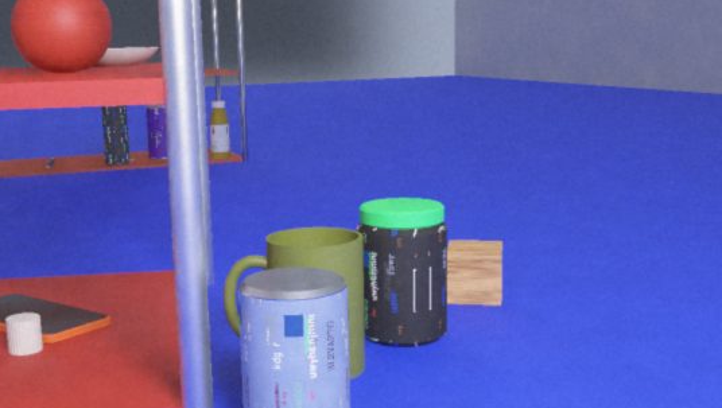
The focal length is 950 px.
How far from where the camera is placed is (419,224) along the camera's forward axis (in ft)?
2.686

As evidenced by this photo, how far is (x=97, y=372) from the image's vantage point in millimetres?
735

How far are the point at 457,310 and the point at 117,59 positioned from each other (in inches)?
16.21

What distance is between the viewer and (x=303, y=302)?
0.610 meters

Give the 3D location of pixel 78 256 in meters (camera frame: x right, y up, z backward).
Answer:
(-0.365, -0.068, -1.210)

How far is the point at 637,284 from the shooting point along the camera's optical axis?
1.035 meters

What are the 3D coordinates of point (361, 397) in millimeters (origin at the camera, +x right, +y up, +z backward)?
(0, -148, -723)

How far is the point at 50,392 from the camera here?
0.693 meters

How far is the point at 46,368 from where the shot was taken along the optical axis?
0.745m

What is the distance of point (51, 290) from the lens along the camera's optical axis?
98.2 centimetres

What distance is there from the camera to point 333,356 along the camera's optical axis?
0.627 m

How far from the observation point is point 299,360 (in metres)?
0.616

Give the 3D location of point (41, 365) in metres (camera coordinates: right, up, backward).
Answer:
(-0.258, -0.130, -0.752)
